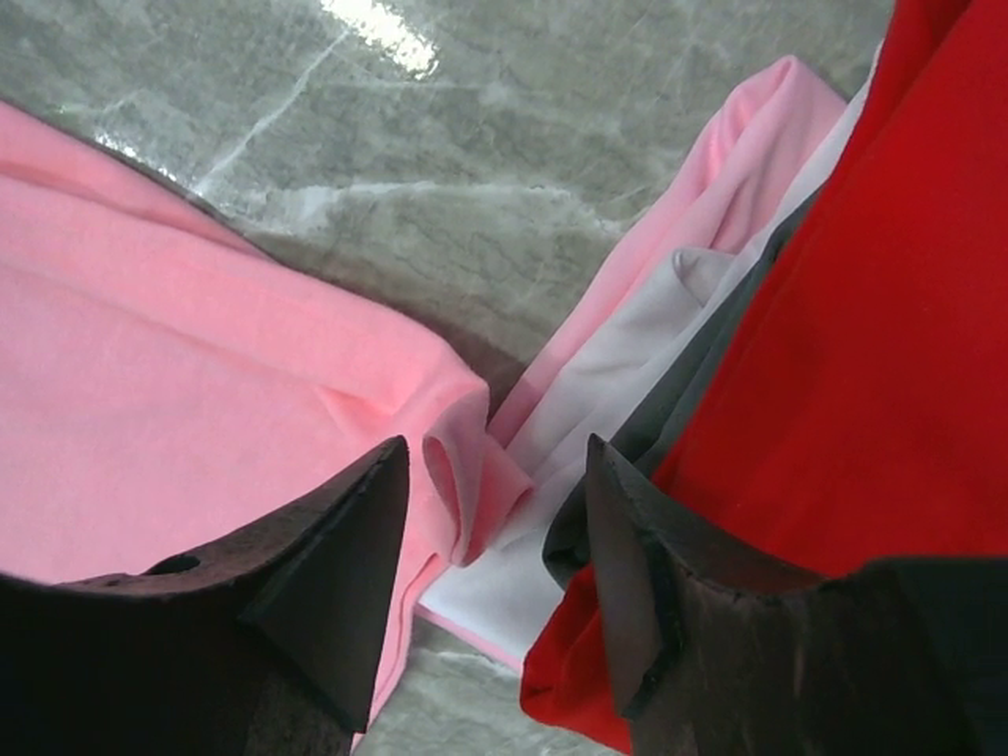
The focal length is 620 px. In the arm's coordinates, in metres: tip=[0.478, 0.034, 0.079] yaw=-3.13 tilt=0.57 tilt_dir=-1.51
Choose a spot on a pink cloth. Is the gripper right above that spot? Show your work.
Pink cloth: at (191, 381)
Going straight down, the gripper lands at: (506, 384)
Offset right in the image: about -0.111 m
Offset up in the image: about -0.004 m
Image right, in the arm's axes = (cos(yaw), sin(yaw)) = (cos(-3.13), sin(-3.13)) = (-1.000, -0.012)
Image up, in the arm's axes = (-sin(yaw), cos(yaw)) = (0.012, -1.000)
Move = offset right * image right + offset up * image up = -0.111 * (-1.000, -0.012) + (-0.004) * (0.012, -1.000) = (0.111, 0.005) m
Goal = tip + move = (0.478, 0.034) + (0.111, 0.005) = (0.589, 0.039) m
Distance to move = sqrt(0.111^2 + 0.005^2) = 0.111 m
Lined up (within 0.02 m)? 0.111 >= 0.02, so no
